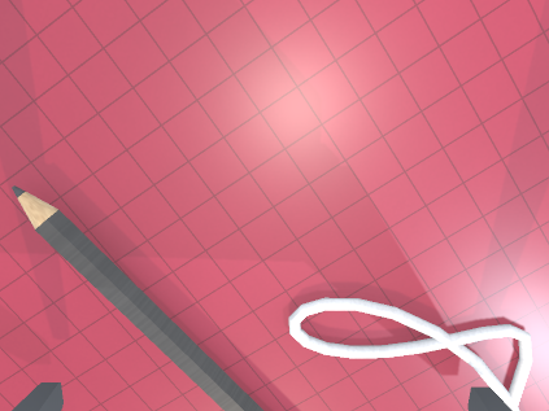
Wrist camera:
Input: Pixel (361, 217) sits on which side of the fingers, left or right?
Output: Right
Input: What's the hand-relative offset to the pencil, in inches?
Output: 1.1 inches left; 0.9 inches up; 0.0 inches forward
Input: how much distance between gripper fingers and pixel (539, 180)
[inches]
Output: 3.3 inches
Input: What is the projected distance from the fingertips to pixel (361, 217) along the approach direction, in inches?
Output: 0.3 inches
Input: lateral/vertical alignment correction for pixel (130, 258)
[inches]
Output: 1.3 inches left; 1.3 inches up
